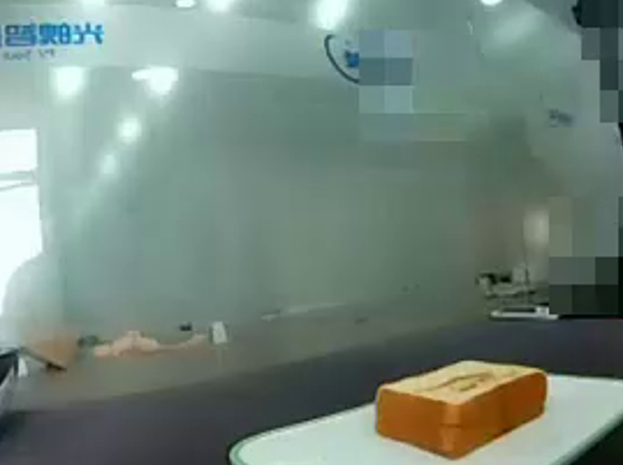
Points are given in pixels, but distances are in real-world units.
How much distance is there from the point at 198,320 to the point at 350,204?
0.347 meters

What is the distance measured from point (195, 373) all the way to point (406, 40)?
833 mm

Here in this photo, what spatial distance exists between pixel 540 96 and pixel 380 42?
2.182ft

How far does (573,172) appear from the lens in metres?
1.396

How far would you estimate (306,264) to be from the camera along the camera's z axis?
80.3 cm

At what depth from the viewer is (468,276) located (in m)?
1.033

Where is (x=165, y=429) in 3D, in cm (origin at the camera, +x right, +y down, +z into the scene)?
(-13.4, 18.2, 41.4)

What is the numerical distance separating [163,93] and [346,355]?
0.492 meters

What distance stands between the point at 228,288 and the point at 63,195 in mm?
277

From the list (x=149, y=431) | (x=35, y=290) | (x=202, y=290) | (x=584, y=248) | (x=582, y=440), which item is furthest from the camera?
(x=584, y=248)

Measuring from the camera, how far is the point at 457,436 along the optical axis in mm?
265

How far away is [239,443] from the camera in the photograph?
1.096 ft

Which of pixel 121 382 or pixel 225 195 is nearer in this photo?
pixel 121 382

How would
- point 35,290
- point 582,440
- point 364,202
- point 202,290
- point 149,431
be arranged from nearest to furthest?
point 582,440 → point 149,431 → point 35,290 → point 202,290 → point 364,202

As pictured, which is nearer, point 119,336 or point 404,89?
point 119,336

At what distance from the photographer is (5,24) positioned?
0.582 m

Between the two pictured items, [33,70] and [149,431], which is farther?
[33,70]

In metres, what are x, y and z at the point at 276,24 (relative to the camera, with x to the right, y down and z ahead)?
(-0.051, -0.387, 0.848)

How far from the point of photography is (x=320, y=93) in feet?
2.866

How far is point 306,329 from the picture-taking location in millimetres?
787

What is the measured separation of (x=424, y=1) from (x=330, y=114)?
512 millimetres

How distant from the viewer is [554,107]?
1396mm

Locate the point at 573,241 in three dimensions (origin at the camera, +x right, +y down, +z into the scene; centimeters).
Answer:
(79.7, -0.3, 133.6)
